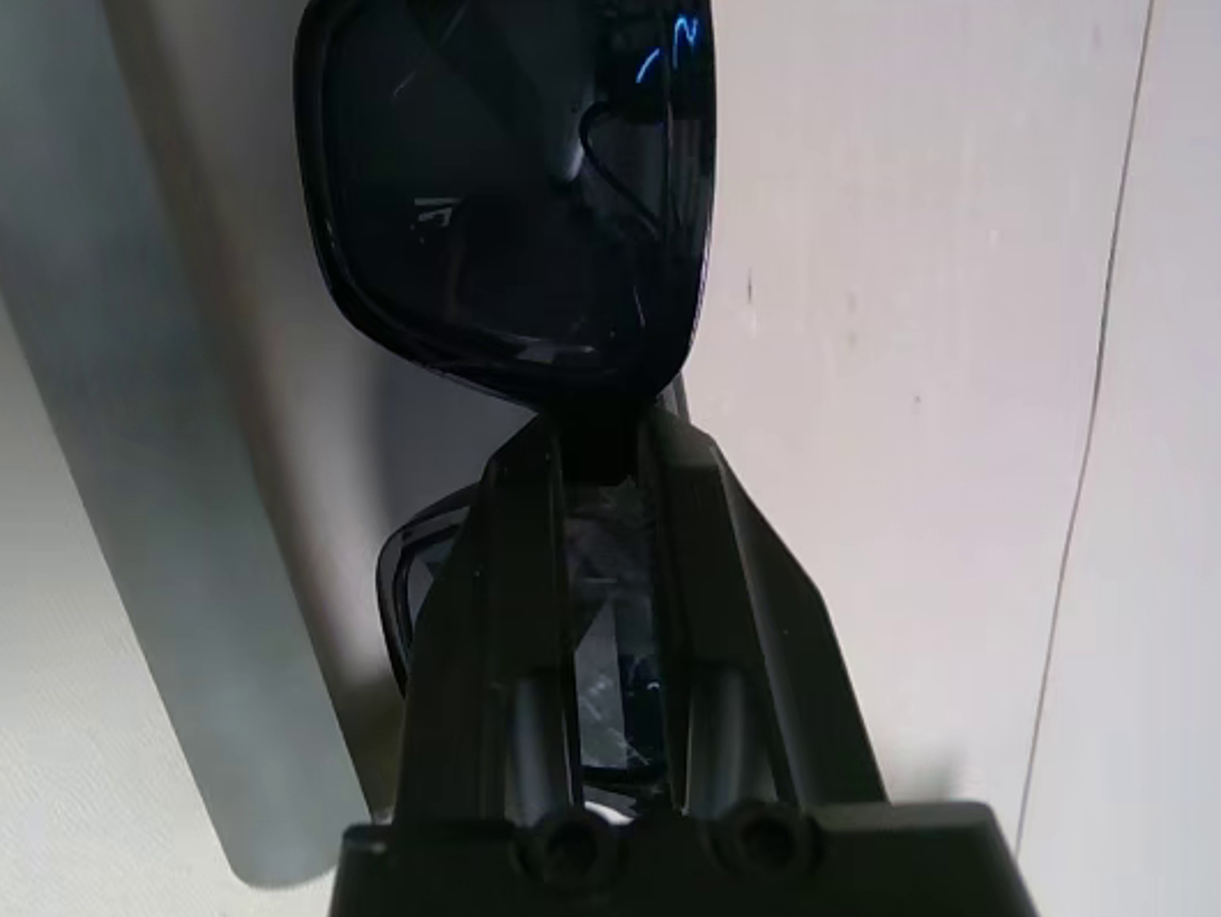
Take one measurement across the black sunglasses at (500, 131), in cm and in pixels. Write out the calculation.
Physical span ≈ 5.4 cm
Opposite edges: (298, 131), (715, 131)
Span in pixels = 715 - 298 = 417 px
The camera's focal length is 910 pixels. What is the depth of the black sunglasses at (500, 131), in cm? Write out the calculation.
Distance = focal length · physical span / span in pixels = 910 · 5.4 / 417 = 11.8 cm
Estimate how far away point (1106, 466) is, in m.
0.341
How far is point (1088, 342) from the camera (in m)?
0.313
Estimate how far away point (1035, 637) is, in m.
0.331
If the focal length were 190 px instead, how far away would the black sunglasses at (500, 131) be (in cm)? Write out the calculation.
Distance = focal length · physical span / span in pixels = 190 · 5.4 / 417 = 2.5 cm
